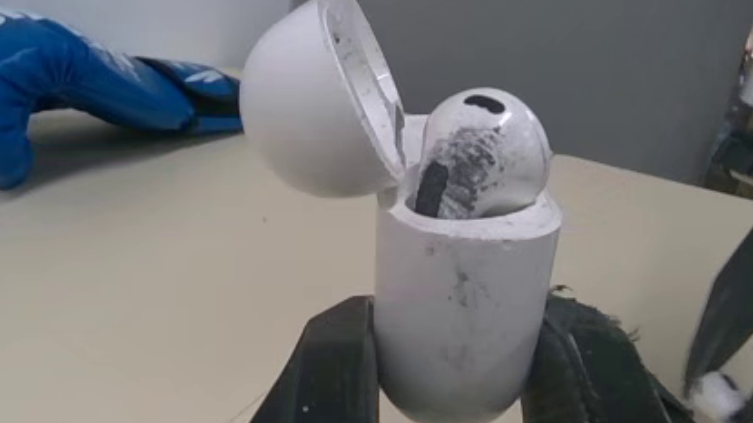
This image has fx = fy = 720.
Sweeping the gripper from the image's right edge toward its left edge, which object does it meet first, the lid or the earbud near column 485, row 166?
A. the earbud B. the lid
A
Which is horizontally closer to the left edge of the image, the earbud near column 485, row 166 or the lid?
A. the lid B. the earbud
A
